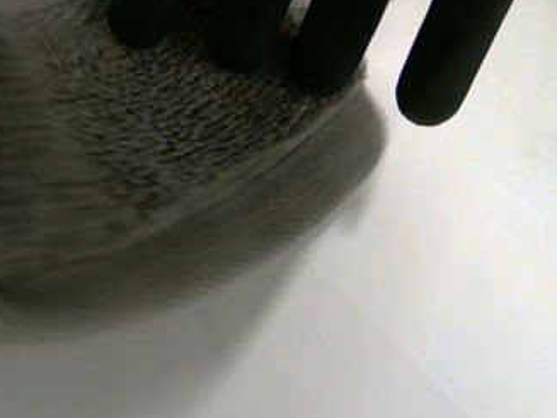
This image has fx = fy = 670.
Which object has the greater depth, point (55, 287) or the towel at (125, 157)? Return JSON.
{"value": "towel at (125, 157)"}

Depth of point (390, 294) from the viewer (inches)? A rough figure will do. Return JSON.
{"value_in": 6}

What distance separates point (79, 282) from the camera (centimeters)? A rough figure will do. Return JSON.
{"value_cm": 11}

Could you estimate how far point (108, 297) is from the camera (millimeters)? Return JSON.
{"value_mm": 113}

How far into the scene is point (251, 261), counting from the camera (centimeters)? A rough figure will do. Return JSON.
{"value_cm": 14}

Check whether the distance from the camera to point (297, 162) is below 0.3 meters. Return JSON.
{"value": true}

